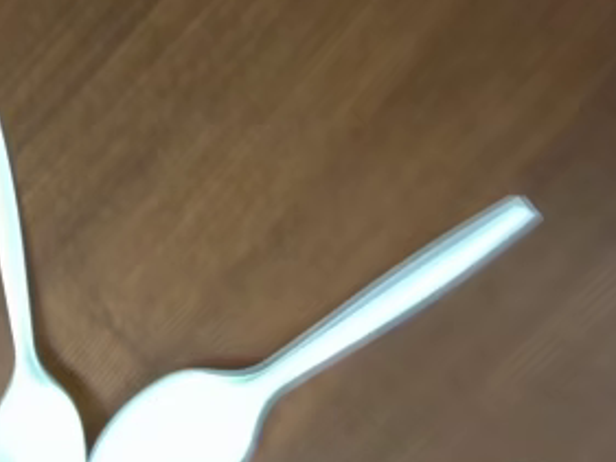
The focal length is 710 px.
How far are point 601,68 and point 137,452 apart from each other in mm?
193

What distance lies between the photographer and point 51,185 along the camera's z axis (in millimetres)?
259

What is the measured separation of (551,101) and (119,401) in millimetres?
175

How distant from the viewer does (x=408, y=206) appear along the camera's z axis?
0.25m

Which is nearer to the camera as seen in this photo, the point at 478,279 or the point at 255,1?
the point at 478,279

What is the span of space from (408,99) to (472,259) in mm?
57

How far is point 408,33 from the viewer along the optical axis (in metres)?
0.26

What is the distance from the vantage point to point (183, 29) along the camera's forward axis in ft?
0.86

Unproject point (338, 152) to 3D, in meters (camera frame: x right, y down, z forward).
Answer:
(0.009, -0.027, 0.251)

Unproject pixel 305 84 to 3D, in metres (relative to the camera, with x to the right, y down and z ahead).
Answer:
(-0.002, -0.051, 0.256)

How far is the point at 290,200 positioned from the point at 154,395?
0.08 metres

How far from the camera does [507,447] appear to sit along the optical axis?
23.3 centimetres

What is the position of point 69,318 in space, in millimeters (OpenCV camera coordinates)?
(-88, 32, 251)

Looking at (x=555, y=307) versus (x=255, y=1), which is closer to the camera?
(x=555, y=307)

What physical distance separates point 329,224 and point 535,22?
3.64 inches

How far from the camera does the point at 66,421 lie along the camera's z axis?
236 millimetres

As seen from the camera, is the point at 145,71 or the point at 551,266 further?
the point at 145,71

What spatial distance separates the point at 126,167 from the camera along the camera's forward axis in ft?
0.84

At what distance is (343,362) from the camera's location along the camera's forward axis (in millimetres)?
241

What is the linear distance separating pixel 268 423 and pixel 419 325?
59 mm

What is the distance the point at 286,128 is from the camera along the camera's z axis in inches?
10.00
